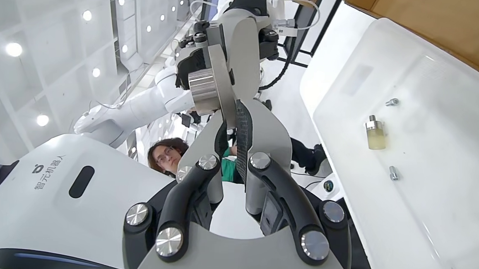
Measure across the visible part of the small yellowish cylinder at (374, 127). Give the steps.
Real size ≈ 6.0 cm
Endpoints: (372, 115), (378, 149)
Size in pixels = √((378 − 372)² + (149 − 115)²) = 35 px
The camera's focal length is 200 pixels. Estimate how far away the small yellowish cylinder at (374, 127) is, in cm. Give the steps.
Depth = focal length × real size ÷ size in pixels = 200 × 6.0 ÷ 35 = 34.3 cm
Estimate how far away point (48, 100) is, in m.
3.249
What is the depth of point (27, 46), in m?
2.718
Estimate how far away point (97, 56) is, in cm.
391.5
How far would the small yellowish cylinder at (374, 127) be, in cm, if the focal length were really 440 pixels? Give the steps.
Depth = focal length × real size ÷ size in pixels = 440 × 6.0 ÷ 35 = 75.4 cm
